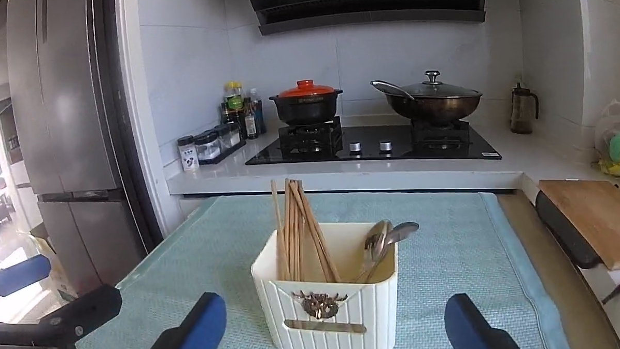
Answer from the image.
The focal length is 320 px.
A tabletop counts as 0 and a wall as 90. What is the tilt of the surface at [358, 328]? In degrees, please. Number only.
90
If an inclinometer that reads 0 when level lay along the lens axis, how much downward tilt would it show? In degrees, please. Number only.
20
